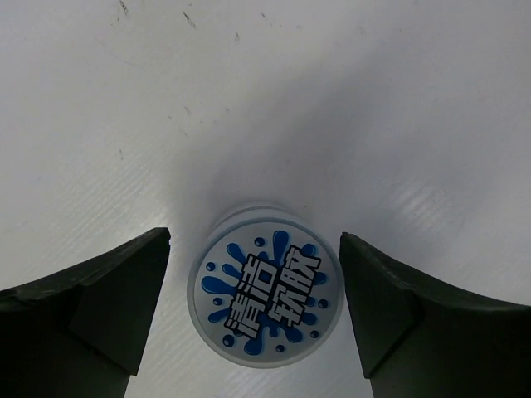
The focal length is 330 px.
sideways move to the round tape roll at (x=265, y=294): Right by 0.6 cm.
